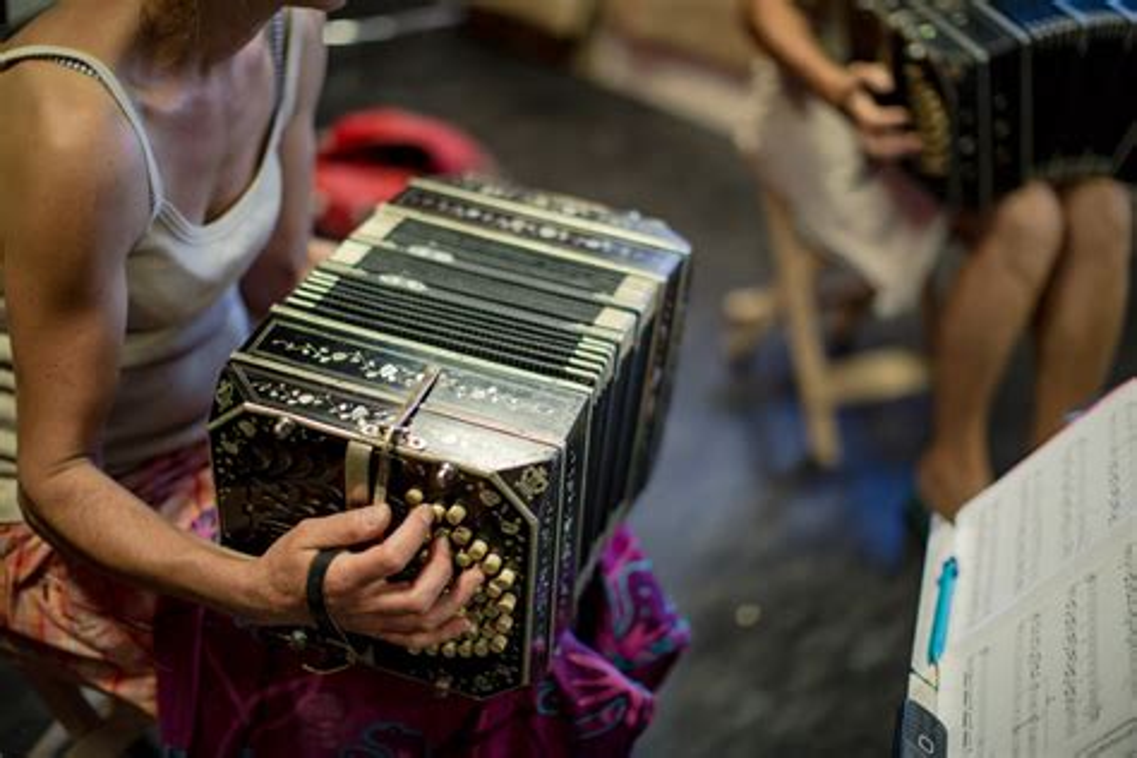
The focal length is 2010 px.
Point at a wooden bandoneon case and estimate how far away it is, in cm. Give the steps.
Position in the image: (464, 404)
Endpoints: (291, 639), (603, 207)
Span in pixels = sqrt((603 - 291)^2 + (639 - 207)^2) = 533 px
Real span ≈ 43.6 cm
Depth = focal length * real span / span in pixels = 2010 * 43.6 / 533 = 164.4 cm
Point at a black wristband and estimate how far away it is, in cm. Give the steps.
Position in the image: (317, 591)
Endpoints: (320, 550), (322, 632)
Span in pixels = sqrt((322 - 320)^2 + (632 - 550)^2) = 82 px
Real span ≈ 6.3 cm
Depth = focal length * real span / span in pixels = 2010 * 6.3 / 82 = 154.4 cm
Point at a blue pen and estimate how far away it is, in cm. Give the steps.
Position in the image: (943, 610)
Endpoints: (934, 663), (953, 557)
Span in pixels = sqrt((953 - 934)^2 + (663 - 557)^2) = 108 px
Real span ≈ 9.2 cm
Depth = focal length * real span / span in pixels = 2010 * 9.2 / 108 = 171.2 cm
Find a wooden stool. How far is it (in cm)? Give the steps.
Position in the image: (809, 339)
Endpoints: (761, 193), (840, 459)
Span in pixels = sqrt((840 - 761)^2 + (459 - 193)^2) = 277 px
Real span ≈ 37.3 cm
Depth = focal length * real span / span in pixels = 2010 * 37.3 / 277 = 270.7 cm
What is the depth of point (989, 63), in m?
2.170
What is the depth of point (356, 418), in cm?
157.1
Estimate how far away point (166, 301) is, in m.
1.680
